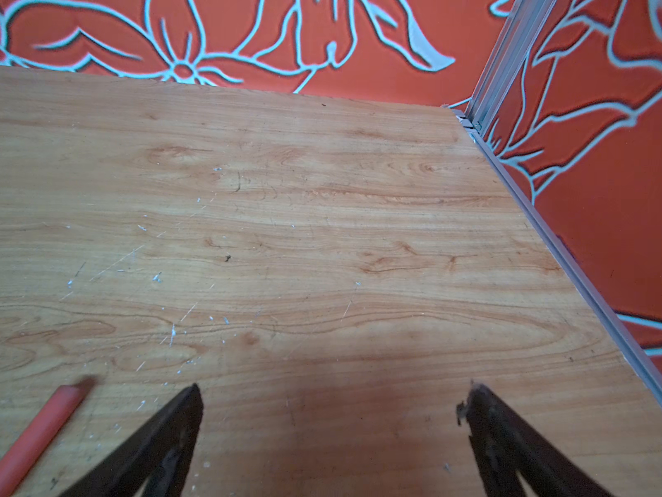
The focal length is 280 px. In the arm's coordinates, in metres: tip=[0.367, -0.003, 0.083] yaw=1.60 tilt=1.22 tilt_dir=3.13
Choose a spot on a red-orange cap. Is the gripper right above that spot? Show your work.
Red-orange cap: at (32, 439)
Going straight down, the gripper lands at: (317, 441)
Error right in the picture ≈ -0.129 m
Error up in the picture ≈ -0.001 m
Picture right, in the arm's axes = (cos(yaw), sin(yaw)) = (cos(1.60), sin(1.60)) = (-0.029, 1.000)
Picture up, in the arm's axes = (-sin(yaw), cos(yaw)) = (-1.000, -0.029)
Move = error right × picture right + error up × picture up = -0.129 × (-0.029, 1.000) + (-0.001) × (-1.000, -0.029) = (0.005, -0.129) m
Target = tip + move = (0.367, -0.003) + (0.005, -0.129) = (0.372, -0.132) m
Distance to move = √(0.005² + (-0.129)²) = 0.129 m
Lined up (within 0.02 m)? 0.129 ≥ 0.02, so no
